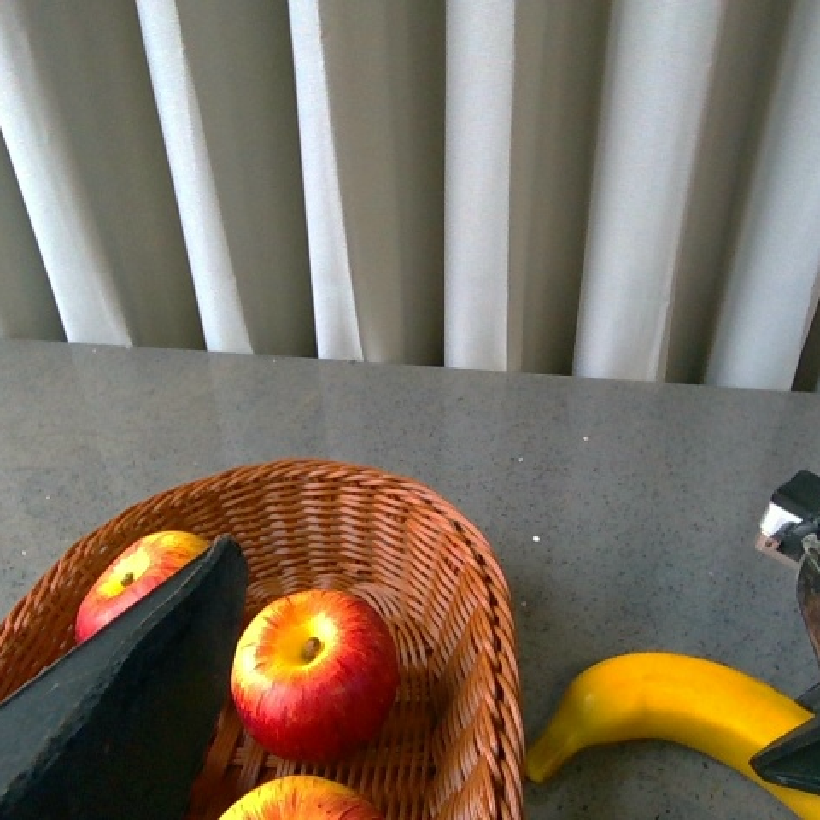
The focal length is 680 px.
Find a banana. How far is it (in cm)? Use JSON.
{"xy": [699, 704], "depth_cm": 32.3}
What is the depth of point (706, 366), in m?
0.69
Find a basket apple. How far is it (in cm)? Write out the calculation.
Position in the image: (315, 675)
Edges: (315, 590), (315, 761)
Apparent span = 761 - 590 = 171 px
Actual span ≈ 6.9 cm
Distance = focal length * actual span / apparent span = 680 * 6.9 / 171 = 27.4 cm
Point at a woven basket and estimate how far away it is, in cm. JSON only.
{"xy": [330, 525], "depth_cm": 41.5}
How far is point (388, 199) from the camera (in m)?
0.61
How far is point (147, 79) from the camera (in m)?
0.60
